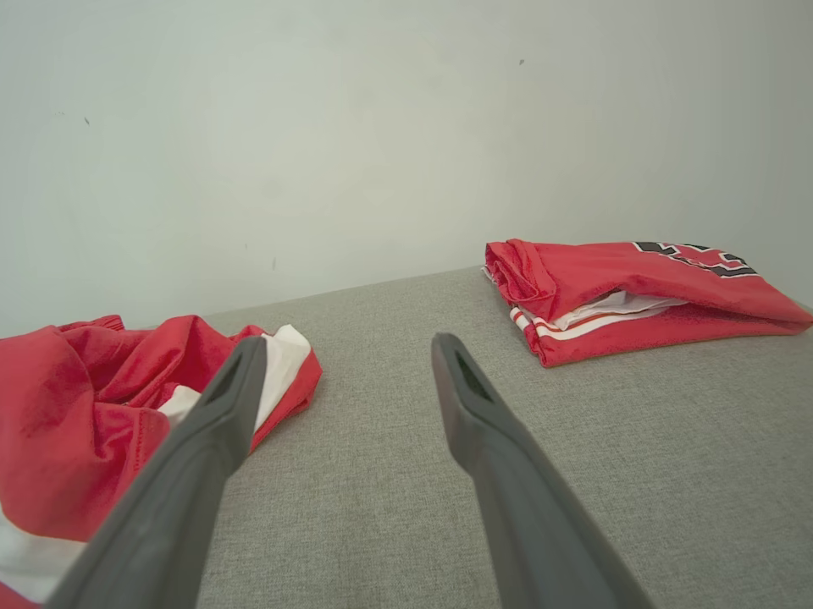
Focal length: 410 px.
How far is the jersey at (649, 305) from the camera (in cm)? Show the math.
Real size ≈ 20.3 cm
Edges: (506, 302), (803, 309)
Size in pixels = √((803 − 506)² + (309 − 302)²) = 297 px
Depth = focal length × real size ÷ size in pixels = 410 × 20.3 ÷ 297 = 28.0 cm
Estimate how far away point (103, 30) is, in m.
0.496
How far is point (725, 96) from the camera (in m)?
0.521
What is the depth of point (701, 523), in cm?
18.2
